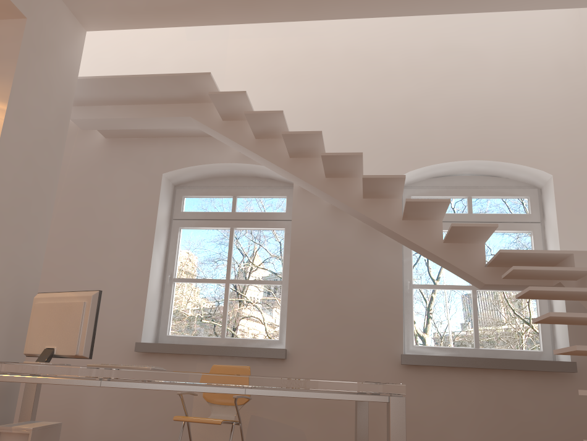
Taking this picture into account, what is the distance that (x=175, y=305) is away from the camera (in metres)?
7.12

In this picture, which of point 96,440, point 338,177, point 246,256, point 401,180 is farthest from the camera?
point 246,256

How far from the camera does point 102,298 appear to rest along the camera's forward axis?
16.6 ft

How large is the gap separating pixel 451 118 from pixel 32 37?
3.57 metres

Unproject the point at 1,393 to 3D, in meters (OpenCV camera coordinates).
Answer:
(-1.86, 1.10, 3.47)

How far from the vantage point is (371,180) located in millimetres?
3918

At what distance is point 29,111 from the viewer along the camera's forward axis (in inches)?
146

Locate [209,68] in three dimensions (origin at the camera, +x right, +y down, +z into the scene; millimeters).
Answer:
(-865, -1564, 5629)

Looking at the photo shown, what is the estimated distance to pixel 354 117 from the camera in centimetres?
526

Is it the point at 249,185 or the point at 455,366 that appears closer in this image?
the point at 455,366

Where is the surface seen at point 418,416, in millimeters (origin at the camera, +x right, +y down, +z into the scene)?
(996, 1567, 4419)

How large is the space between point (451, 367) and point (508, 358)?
633mm

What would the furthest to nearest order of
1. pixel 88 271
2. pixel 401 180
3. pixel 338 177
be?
pixel 88 271 > pixel 338 177 > pixel 401 180

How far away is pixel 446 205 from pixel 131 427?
3.19 meters

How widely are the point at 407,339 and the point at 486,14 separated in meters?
3.24

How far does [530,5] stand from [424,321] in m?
3.88

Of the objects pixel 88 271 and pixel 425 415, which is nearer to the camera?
pixel 425 415

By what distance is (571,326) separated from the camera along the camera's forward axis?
4.46m

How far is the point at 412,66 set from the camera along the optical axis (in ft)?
17.5

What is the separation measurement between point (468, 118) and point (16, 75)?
3.77m

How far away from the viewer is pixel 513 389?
14.4 ft

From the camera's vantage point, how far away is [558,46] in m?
5.20
